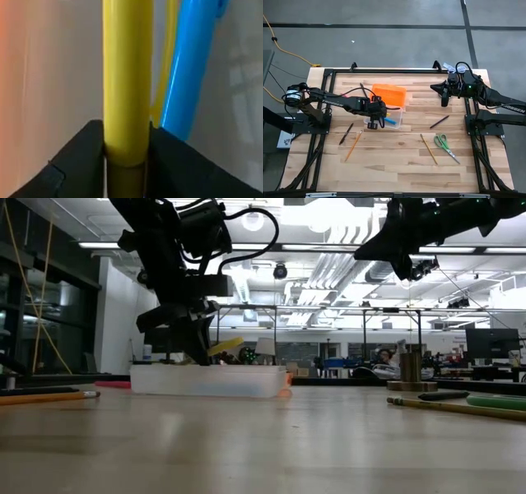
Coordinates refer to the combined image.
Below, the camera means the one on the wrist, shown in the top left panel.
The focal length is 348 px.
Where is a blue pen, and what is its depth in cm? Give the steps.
Location: (204, 23)
Opposite edges: (182, 4), (222, 15)
Size in pixels = √((222 − 182)² + (15 − 4)²) = 41 px
True size ≈ 1.7 cm
Distance from the camera = focal length × true size / size in pixels = 348 × 1.7 / 41 = 14.4 cm
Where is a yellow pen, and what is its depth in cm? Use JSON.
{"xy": [126, 44], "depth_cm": 7.5}
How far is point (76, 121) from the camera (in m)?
0.158
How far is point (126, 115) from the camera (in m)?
0.079
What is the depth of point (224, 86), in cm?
14.1
